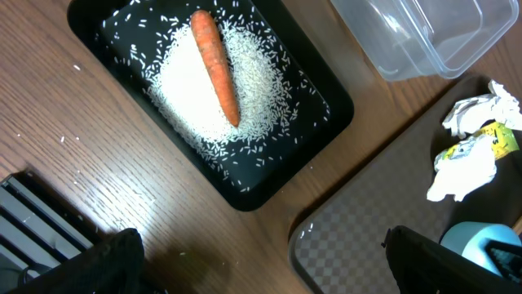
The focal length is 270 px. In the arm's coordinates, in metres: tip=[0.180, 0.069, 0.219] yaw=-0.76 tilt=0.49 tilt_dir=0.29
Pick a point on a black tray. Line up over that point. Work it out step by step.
Black tray: at (327, 103)
Going straight down, the gripper lands at: (212, 169)
Gap right in the image ≈ 0.146 m
Gap up in the image ≈ 0.083 m
Image right, in the arm's axes = (cos(yaw), sin(yaw)) = (cos(-0.76), sin(-0.76)) = (0.725, -0.689)
Image up, in the arm's axes = (-sin(yaw), cos(yaw)) = (0.689, 0.725)
Move = gap right * image right + gap up * image up = 0.146 * (0.725, -0.689) + 0.083 * (0.689, 0.725) = (0.163, -0.040) m
Target = tip + move = (0.180, 0.069) + (0.163, -0.040) = (0.343, 0.029) m
Distance to move = sqrt(0.163^2 + (-0.040)^2) = 0.168 m
Lined up to begin with (within 0.02 m)? 0.168 >= 0.02, so no
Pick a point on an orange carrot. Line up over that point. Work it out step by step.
Orange carrot: at (205, 33)
Going straight down, the gripper lands at: (212, 169)
Gap right in the image ≈ -0.010 m
Gap up in the image ≈ 0.147 m
Image right, in the arm's axes = (cos(yaw), sin(yaw)) = (cos(-0.76), sin(-0.76)) = (0.725, -0.689)
Image up, in the arm's axes = (-sin(yaw), cos(yaw)) = (0.689, 0.725)
Move = gap right * image right + gap up * image up = -0.010 * (0.725, -0.689) + 0.147 * (0.689, 0.725) = (0.094, 0.113) m
Target = tip + move = (0.180, 0.069) + (0.094, 0.113) = (0.274, 0.182) m
Distance to move = sqrt(0.094^2 + 0.113^2) = 0.147 m
Lined up to begin with (within 0.02 m)? 0.147 >= 0.02, so no
